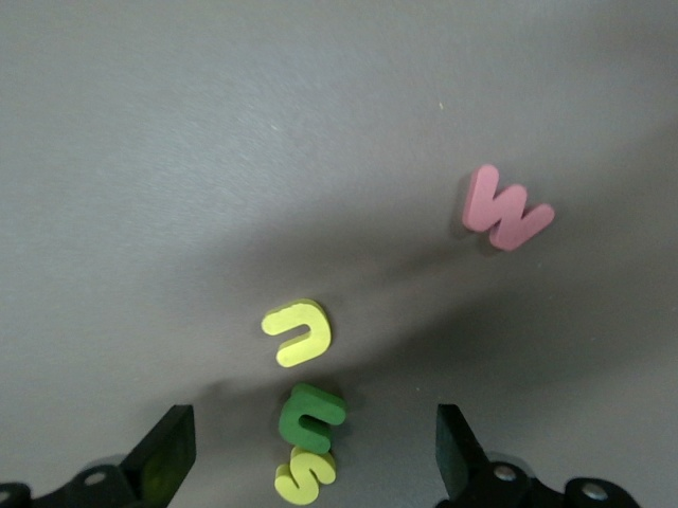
What's the depth of the spot at x=155, y=229 in this frame?
Roughly 16.2 cm from the viewpoint.
How far away from the viewer does the spot at x=127, y=89 sit?
Somewhere near 15.4 cm.
Say the depth of the spot at x=163, y=339.
Looks like 16.8 cm.
How far is the spot at x=636, y=306 from me, looking through this camera?
Estimated at 17.8 cm.
how far away is the spot at x=413, y=330 from the spot at x=188, y=150
Around 11.6 cm, point to point.
Tell me the distance from the viewpoint to the spot at x=413, y=330.
I'd estimate 17.3 cm.
From this vantage point, how far off is the spot at x=188, y=150?
15.8 cm.
